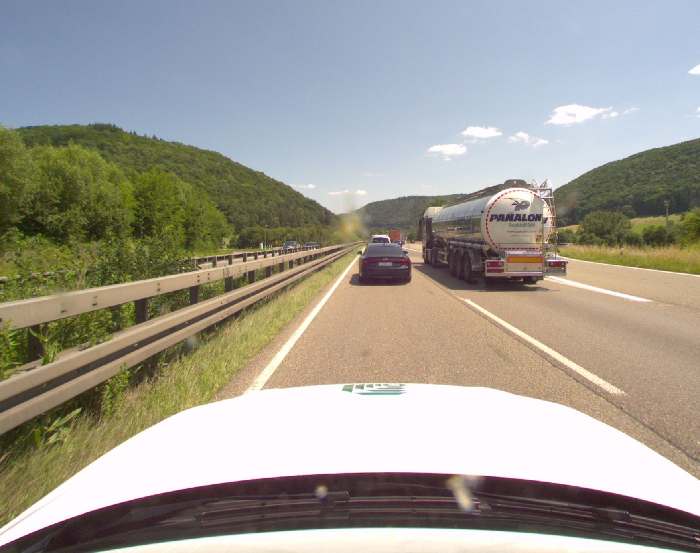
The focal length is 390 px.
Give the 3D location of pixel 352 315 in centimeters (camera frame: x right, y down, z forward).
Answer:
(6, 74, 788)

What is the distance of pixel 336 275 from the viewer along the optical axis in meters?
16.4

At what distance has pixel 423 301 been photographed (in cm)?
946

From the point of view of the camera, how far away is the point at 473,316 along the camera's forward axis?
24.6 feet

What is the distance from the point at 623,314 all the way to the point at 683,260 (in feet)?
48.4

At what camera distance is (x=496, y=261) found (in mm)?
10916

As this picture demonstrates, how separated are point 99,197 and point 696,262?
149 feet

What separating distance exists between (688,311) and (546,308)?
2.63 metres

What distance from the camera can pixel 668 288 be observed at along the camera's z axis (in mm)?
11283

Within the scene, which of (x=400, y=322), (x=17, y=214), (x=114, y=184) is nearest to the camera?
(x=400, y=322)

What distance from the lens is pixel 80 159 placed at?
120 ft

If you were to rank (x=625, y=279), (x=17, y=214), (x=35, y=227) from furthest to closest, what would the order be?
(x=35, y=227) > (x=17, y=214) > (x=625, y=279)

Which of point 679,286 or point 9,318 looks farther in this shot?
point 679,286

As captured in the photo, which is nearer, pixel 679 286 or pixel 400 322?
pixel 400 322

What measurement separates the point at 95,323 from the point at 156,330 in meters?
0.69

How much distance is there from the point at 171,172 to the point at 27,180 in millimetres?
29784

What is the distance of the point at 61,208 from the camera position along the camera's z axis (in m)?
35.3

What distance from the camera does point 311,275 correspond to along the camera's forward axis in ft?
46.5

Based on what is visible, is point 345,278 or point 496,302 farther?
point 345,278

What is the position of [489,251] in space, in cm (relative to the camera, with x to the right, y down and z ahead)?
(467, -83, 1270)

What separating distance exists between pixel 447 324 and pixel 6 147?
32.1 metres

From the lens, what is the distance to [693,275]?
14932 mm

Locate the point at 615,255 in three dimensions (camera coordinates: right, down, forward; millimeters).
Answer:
(16874, -1312, 23794)
